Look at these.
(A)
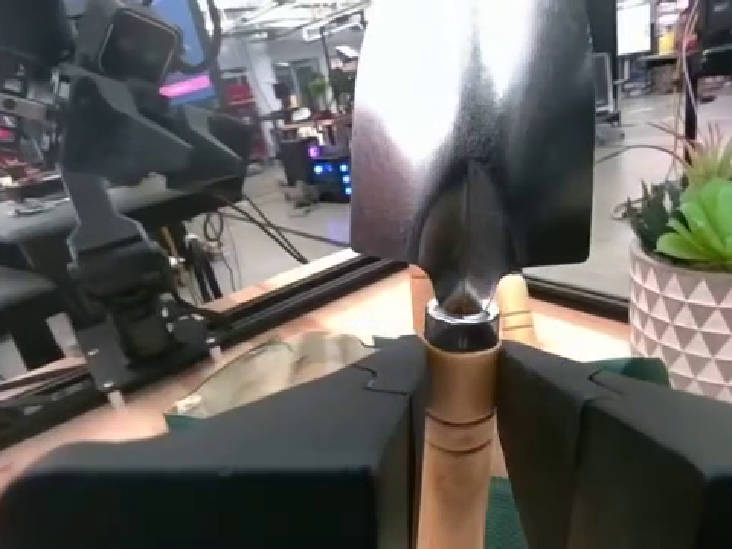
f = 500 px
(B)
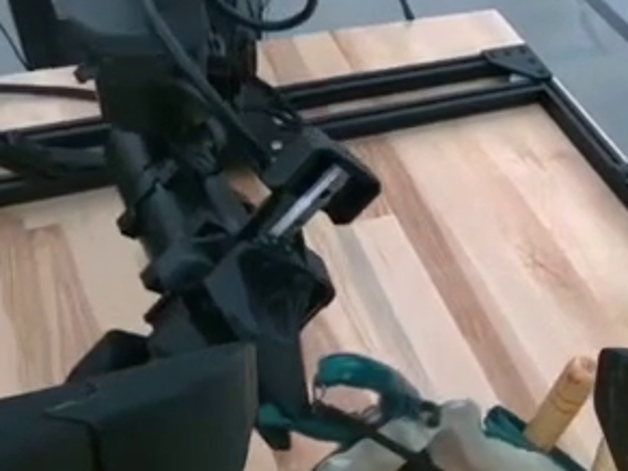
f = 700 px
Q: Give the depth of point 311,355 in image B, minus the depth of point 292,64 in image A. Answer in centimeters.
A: -421.2 centimetres
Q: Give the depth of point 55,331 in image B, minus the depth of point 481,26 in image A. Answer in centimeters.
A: 45.6 centimetres
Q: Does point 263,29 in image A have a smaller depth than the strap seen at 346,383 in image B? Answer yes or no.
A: no
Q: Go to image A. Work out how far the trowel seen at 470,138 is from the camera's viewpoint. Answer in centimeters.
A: 8.6 centimetres
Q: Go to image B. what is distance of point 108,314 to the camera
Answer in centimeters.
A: 55.4 centimetres
